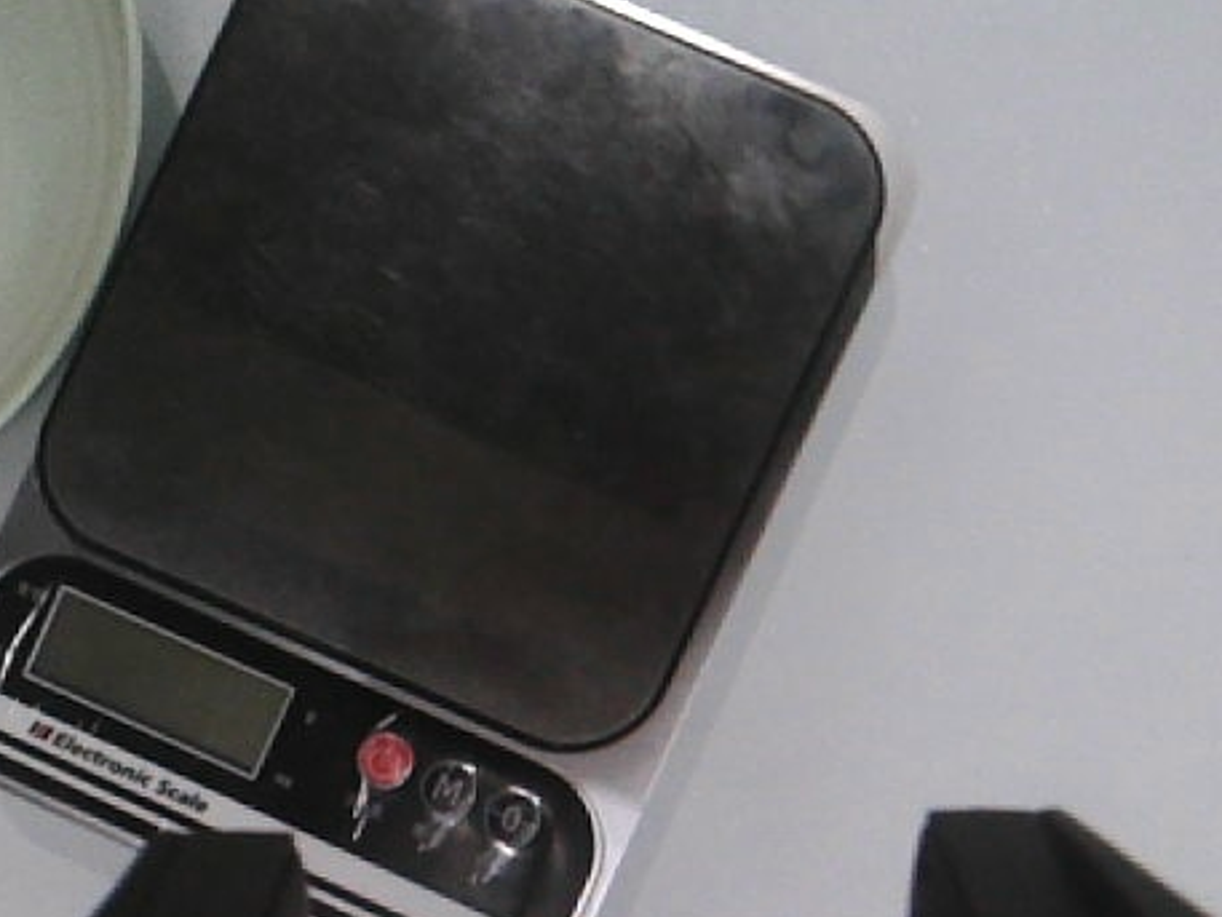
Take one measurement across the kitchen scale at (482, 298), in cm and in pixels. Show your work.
Physical span: about 13.9 cm
Edge pixels: (93, 309), (731, 580)
Span in pixels = sqrt((731 - 93)^2 + (580 - 309)^2) = 693 px
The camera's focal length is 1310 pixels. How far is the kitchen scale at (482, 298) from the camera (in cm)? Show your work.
Distance from the camera = focal length * physical span / span in pixels = 1310 * 13.9 / 693 = 26.3 cm
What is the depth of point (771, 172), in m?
0.263
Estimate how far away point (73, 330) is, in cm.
27.4
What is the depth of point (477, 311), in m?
0.265
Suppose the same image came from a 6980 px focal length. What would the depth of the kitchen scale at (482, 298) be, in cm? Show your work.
Distance from the camera = focal length * physical span / span in pixels = 6980 * 13.9 / 693 = 140.0 cm
